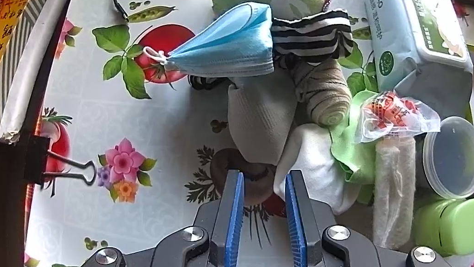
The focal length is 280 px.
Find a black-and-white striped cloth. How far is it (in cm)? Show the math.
Location: (323, 36)
Edge pixels: (309, 16), (316, 65)
Apparent size = √((316 − 309)² + (65 − 16)²) = 49 px
Real size ≈ 3.5 cm
Depth = focal length × real size / apparent size = 280 × 3.5 / 49 = 20.0 cm
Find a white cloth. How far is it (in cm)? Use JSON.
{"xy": [395, 152], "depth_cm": 19.1}
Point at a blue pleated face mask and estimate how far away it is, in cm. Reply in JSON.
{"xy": [236, 46], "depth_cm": 19.0}
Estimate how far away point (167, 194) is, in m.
0.225
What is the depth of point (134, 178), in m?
0.227
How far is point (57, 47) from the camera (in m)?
0.248
